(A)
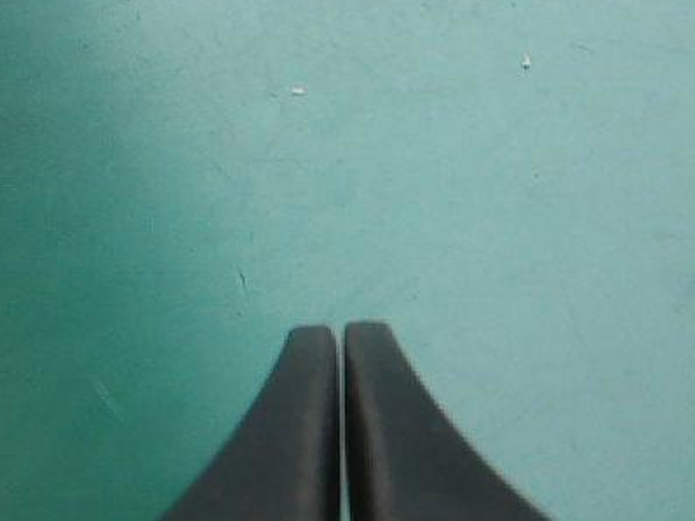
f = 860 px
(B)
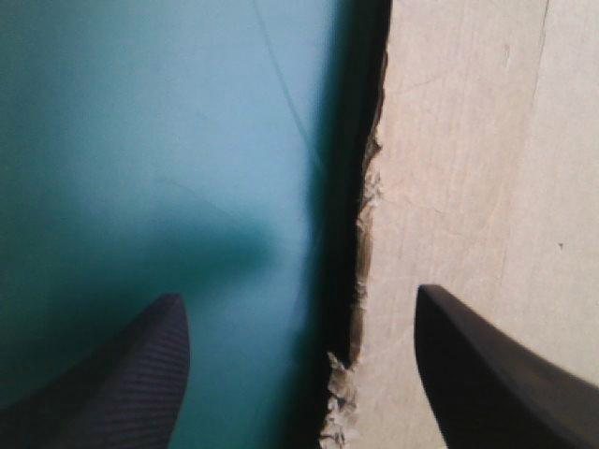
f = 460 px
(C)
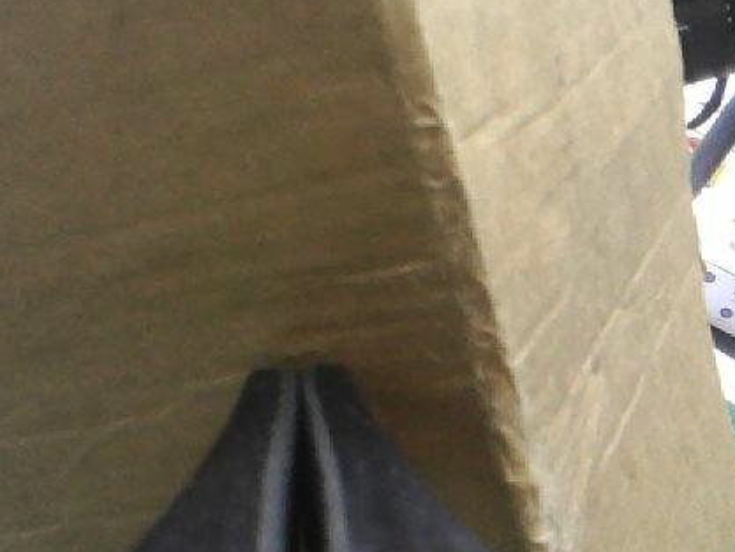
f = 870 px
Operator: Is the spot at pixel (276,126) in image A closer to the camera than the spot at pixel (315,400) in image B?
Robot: no
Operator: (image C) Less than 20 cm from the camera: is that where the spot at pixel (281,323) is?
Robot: yes
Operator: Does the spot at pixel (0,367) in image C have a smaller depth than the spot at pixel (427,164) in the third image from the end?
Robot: yes
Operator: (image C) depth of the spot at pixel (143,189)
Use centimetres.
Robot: 11.3 cm
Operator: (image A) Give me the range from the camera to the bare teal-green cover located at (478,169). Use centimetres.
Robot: 29.2 cm
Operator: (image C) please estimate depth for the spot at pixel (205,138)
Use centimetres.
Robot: 10.8 cm
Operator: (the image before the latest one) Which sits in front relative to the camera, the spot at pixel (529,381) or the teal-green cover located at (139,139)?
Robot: the spot at pixel (529,381)
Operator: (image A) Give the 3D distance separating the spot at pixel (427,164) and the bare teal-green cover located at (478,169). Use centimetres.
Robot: 1.7 cm
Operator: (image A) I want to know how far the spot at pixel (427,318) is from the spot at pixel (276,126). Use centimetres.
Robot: 8.9 cm
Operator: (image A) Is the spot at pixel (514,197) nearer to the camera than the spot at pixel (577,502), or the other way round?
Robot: the spot at pixel (577,502)
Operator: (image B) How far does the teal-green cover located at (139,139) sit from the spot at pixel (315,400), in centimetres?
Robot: 11.0 cm
